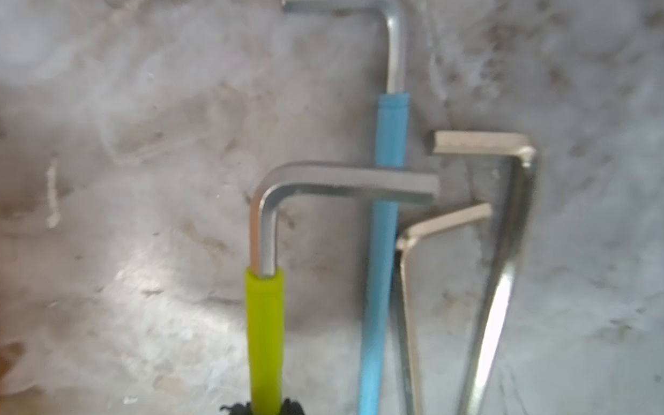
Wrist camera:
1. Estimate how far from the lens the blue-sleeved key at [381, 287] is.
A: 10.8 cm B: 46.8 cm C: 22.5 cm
A
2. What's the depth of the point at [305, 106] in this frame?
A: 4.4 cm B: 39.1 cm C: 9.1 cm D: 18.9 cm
C
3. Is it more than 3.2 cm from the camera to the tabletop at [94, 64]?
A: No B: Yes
B
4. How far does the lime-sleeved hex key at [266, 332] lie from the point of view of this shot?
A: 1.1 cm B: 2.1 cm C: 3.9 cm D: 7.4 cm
D
